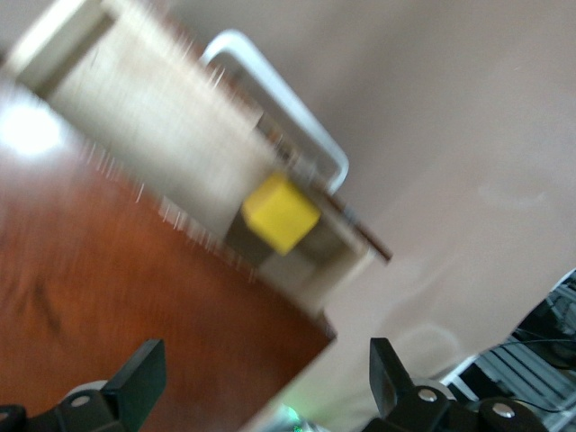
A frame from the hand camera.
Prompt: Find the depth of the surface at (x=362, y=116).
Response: 482 mm

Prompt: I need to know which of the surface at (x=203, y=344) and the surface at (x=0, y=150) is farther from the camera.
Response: the surface at (x=203, y=344)

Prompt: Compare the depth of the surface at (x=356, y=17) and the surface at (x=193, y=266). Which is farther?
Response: the surface at (x=356, y=17)

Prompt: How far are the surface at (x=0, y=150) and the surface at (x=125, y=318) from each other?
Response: 141 mm

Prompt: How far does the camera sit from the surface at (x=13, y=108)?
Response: 205 mm

